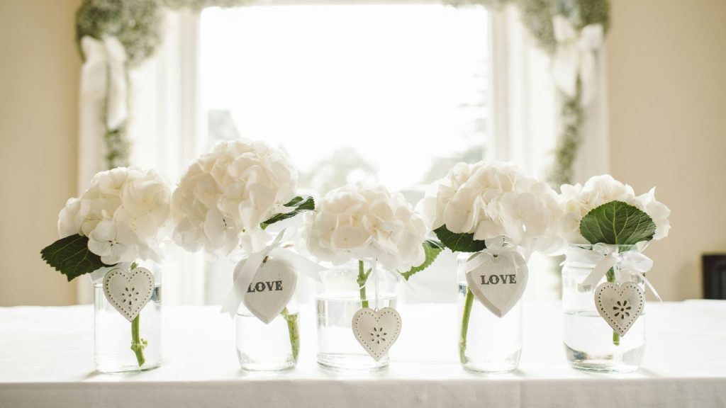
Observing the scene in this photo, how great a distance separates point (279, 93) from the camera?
3.64m

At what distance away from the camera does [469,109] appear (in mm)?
3615

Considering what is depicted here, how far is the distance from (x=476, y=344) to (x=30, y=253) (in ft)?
10.3

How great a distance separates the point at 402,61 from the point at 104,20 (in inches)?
64.5

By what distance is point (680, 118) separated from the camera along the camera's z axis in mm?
3420

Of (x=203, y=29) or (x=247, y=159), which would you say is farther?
(x=203, y=29)

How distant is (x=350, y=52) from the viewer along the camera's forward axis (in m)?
3.66

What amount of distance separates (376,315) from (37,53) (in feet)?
10.5

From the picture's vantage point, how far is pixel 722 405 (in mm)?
871

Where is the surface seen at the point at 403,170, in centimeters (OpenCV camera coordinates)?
(23, -19, 359)

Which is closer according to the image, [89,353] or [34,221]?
[89,353]

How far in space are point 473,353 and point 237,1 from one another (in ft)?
9.45

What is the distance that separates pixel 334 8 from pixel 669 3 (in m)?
1.88

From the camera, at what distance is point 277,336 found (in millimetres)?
919

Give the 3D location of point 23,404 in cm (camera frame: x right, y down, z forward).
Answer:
(-47, 28, 85)

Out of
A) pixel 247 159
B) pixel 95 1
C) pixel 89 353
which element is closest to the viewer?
pixel 247 159

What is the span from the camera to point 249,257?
2.91 feet

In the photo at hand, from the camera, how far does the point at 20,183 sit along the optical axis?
337cm

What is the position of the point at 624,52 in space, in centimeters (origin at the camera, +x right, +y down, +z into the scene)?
(145, -84, 345)

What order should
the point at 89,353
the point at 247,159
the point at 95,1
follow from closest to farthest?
the point at 247,159 → the point at 89,353 → the point at 95,1

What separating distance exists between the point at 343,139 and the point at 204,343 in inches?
101

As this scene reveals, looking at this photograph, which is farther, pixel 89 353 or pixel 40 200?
pixel 40 200

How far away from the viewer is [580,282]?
3.08 ft
